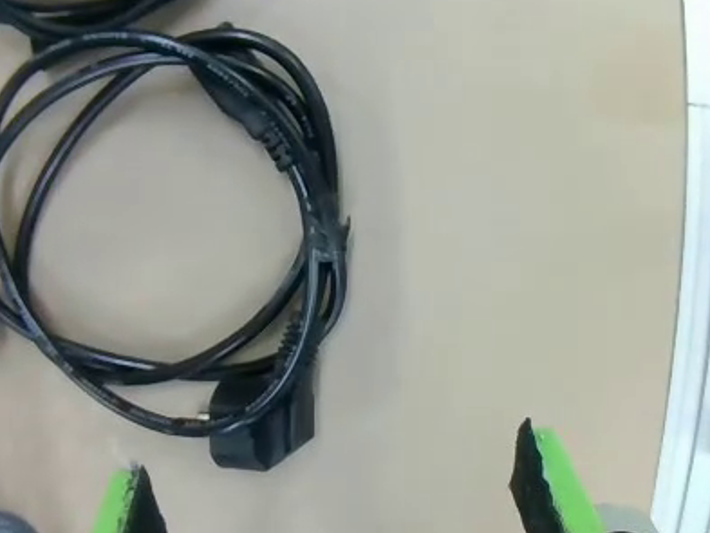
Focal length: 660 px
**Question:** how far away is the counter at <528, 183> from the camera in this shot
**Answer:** 25.8 cm

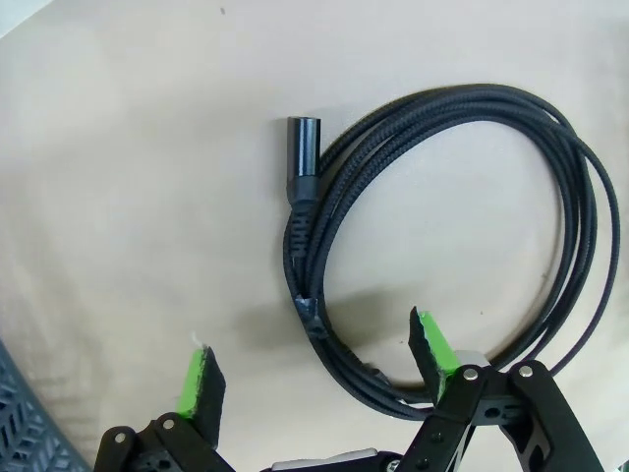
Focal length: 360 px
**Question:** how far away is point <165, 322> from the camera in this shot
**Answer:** 16.0 cm

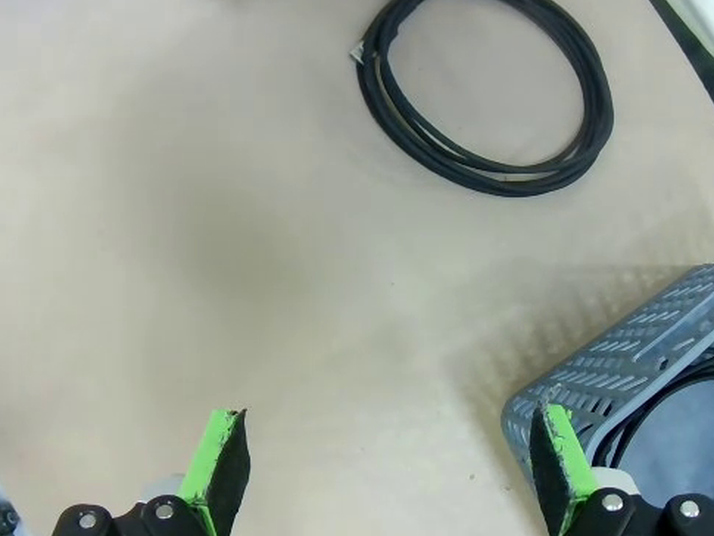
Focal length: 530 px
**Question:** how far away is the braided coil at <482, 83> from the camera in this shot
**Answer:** 32.8 cm

